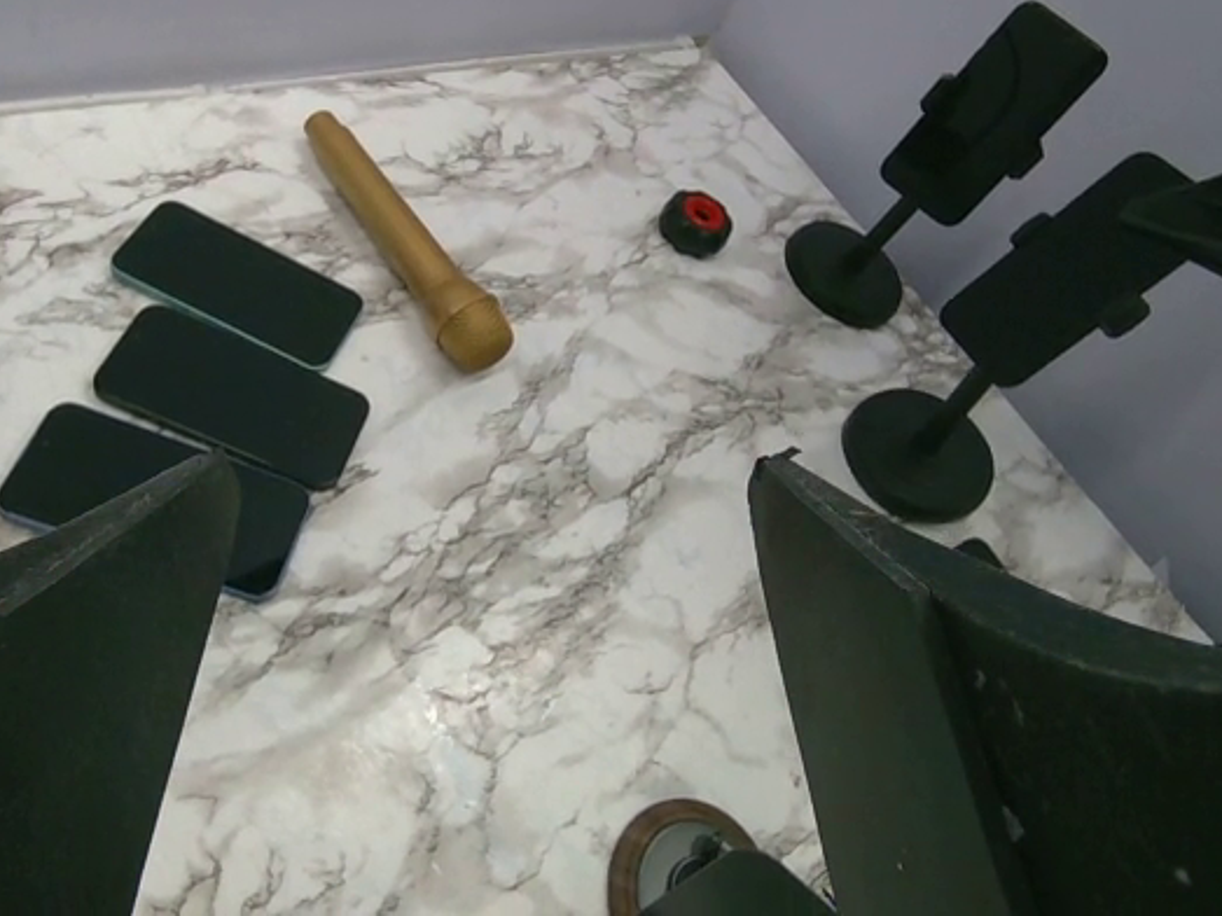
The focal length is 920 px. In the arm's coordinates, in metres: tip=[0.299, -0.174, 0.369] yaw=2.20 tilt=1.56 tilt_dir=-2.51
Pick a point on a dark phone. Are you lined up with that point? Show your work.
Dark phone: at (183, 372)
Spot straight below the gripper: (253, 876)
Offset right in the image: about -0.089 m
Offset up in the image: about 0.250 m
Image right, in the arm's axes = (cos(yaw), sin(yaw)) = (cos(2.20), sin(2.20)) = (-0.589, 0.808)
Image up, in the arm's axes = (-sin(yaw), cos(yaw)) = (-0.808, -0.589)
Move = offset right * image right + offset up * image up = -0.089 * (-0.589, 0.808) + 0.250 * (-0.808, -0.589) = (-0.150, -0.219) m
Target = tip + move = (0.299, -0.174) + (-0.150, -0.219) = (0.149, -0.393) m
Distance to move = sqrt((-0.150)^2 + (-0.219)^2) = 0.265 m
Lined up (within 0.02 m)? 0.265 >= 0.02, so no
